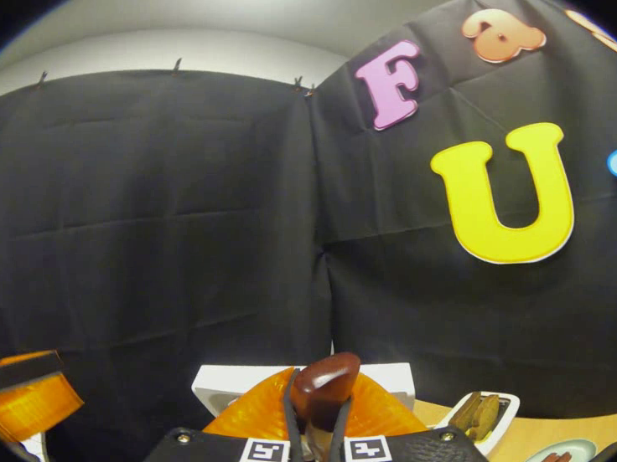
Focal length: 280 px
Query: Between the point at <484, 122> and the point at <270, 109>, how much farther out is the latter (cm)? Digits only.
Result: 55.6
Query: Camera-to-wooden spoon at <324, 386> range (cm)? Digits only.
Result: 8.7
Query: Tell me how far into the scene the point at <313, 107> sits, measured from the camera. I need it in cm. Digits only.
Result: 101.7
Query: depth from camera for the point at <402, 105>
I need it in cm. Digits only.
Result: 62.6
Query: what depth is the point at <269, 428> at
I need it in cm. Digits only.
Result: 7.1
